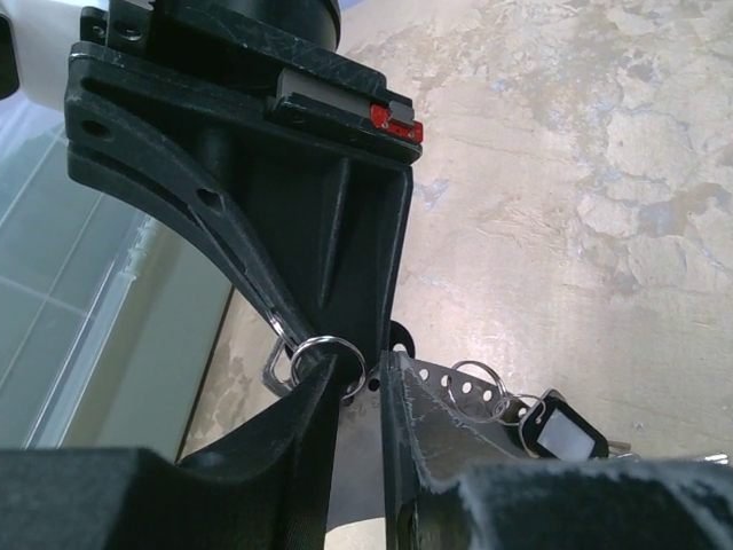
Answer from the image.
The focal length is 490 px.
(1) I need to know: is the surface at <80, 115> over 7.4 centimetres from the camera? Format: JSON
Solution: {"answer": true}
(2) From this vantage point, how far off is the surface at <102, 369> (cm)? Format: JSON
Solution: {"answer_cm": 34.6}
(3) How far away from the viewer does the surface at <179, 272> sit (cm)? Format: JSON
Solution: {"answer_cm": 42.2}
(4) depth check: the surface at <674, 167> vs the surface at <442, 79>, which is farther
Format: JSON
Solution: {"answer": "surface at <442, 79>"}
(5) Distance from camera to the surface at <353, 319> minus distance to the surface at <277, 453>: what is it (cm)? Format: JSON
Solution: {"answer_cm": 8.1}
